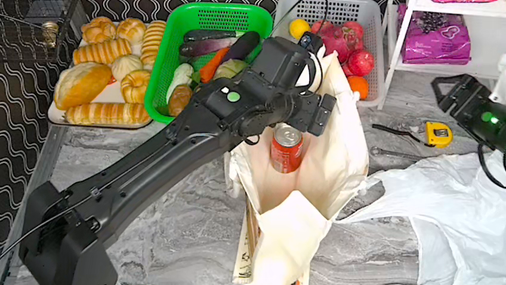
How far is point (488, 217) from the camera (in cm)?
88.0
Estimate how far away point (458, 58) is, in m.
0.90
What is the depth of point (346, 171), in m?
0.75
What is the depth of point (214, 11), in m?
1.17
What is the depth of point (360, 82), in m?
1.03
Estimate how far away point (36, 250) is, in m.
0.45
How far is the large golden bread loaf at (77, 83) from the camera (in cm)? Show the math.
True size ~ 14.7 cm
Edges: (55, 105), (99, 61)
Apparent size = sqrt((99 - 55)**2 + (105 - 61)**2) = 62 px
Focal length ~ 450 px
Depth = focal length * true size / apparent size = 450 * 14.7 / 62 = 106.7 cm
